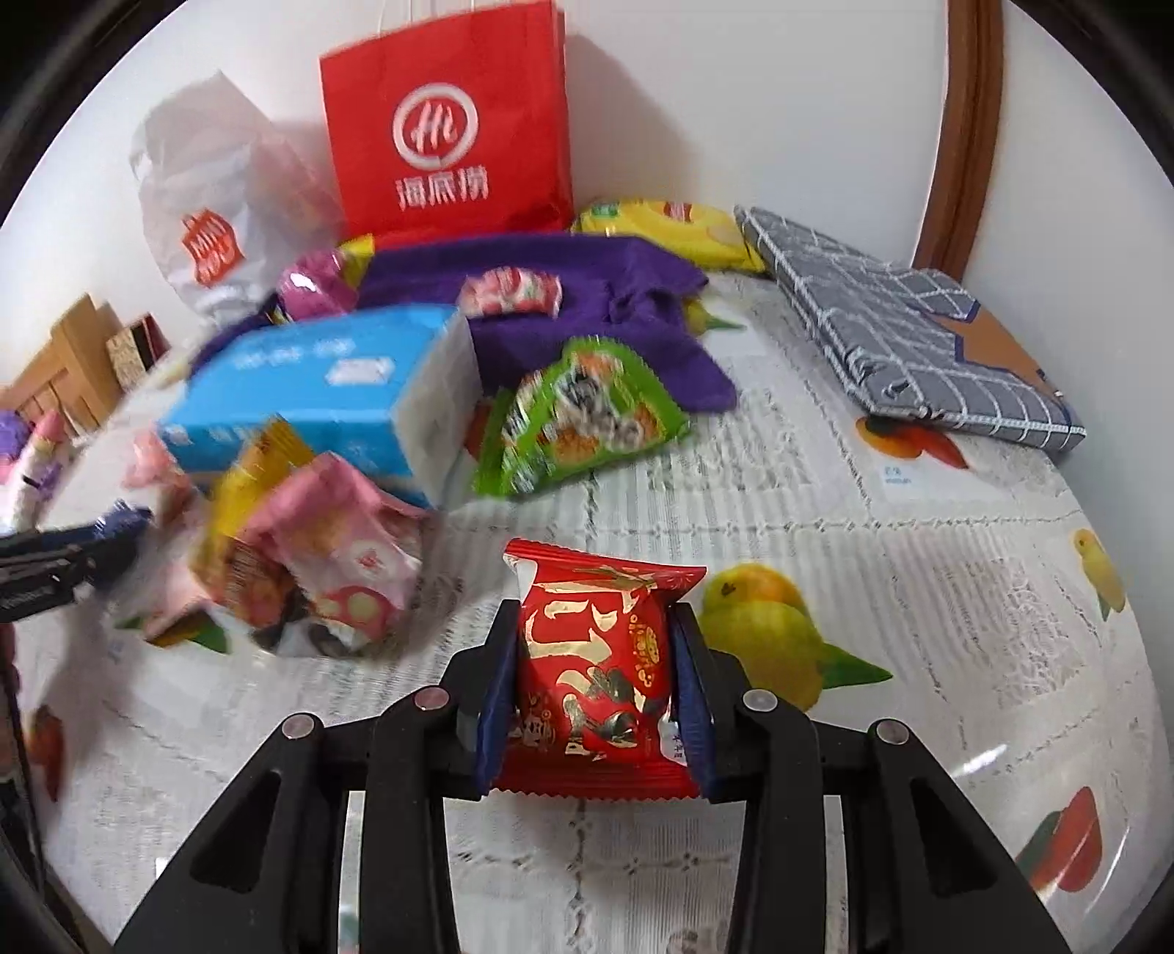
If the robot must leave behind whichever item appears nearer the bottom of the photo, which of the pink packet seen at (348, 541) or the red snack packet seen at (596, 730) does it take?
the pink packet

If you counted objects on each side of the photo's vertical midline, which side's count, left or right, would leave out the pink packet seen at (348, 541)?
right

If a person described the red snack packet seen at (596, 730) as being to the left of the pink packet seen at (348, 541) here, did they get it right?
no

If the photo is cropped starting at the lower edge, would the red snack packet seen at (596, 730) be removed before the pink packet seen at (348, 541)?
yes

